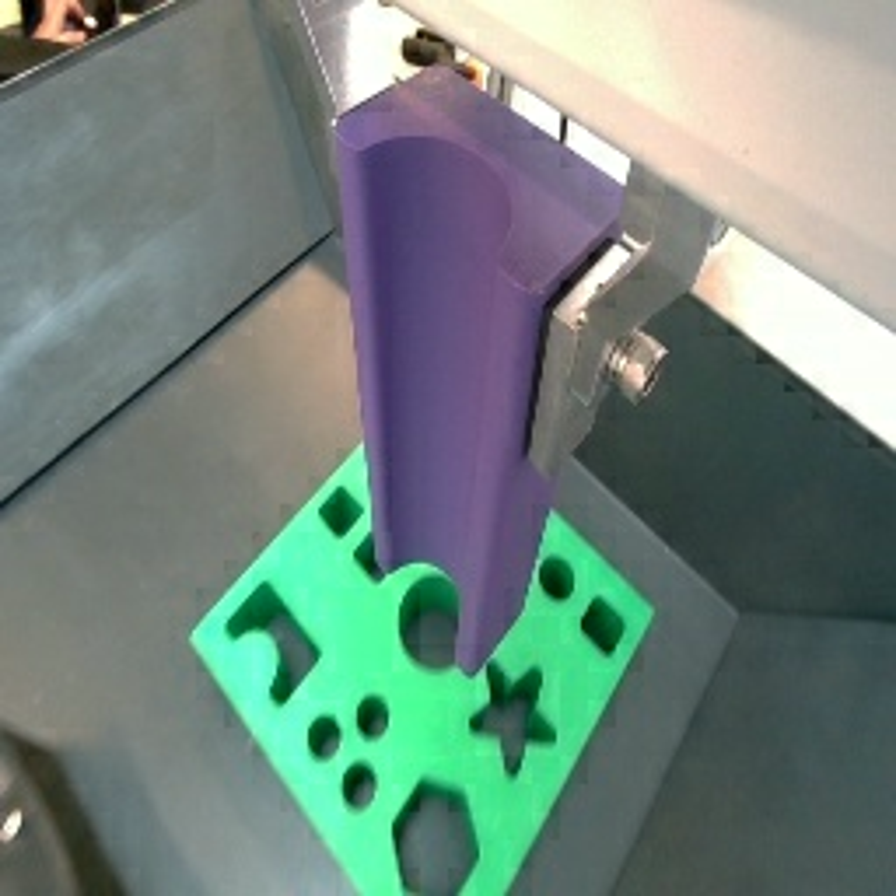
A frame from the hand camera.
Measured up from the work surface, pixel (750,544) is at 5.1 centimetres.
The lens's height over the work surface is 41.5 centimetres.
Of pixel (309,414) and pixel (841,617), pixel (841,617) is higher.
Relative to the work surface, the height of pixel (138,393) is 0.0 centimetres.
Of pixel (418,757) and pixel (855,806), pixel (418,757) is lower.
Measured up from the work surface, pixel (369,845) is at 5.0 centimetres.
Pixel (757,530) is 6.4 centimetres above the work surface.
